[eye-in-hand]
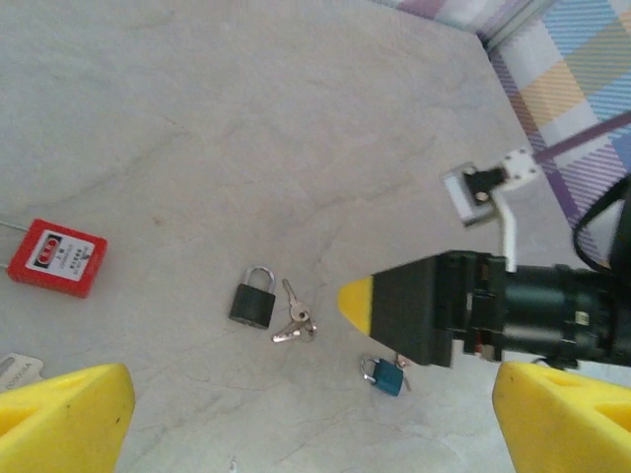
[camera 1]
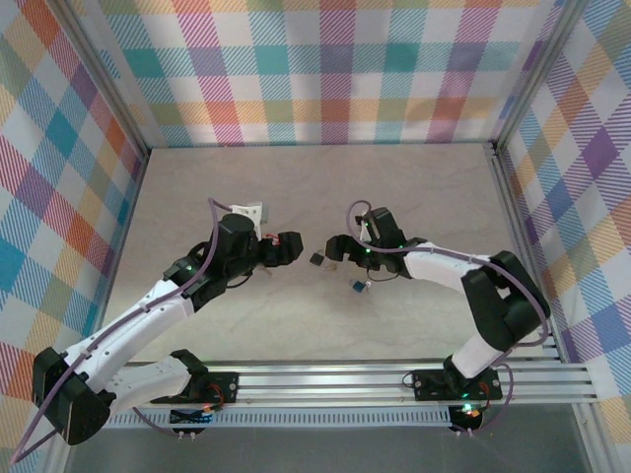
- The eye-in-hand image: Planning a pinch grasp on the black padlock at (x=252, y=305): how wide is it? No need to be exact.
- About 3 cm, judging by the image.
